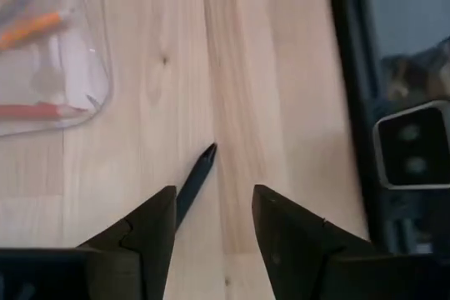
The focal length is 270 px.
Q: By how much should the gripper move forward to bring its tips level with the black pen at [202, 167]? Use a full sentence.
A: The gripper's remaining advance to be level with the black pen at [202, 167] is 6.0 centimeters.
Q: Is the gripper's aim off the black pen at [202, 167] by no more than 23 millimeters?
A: yes
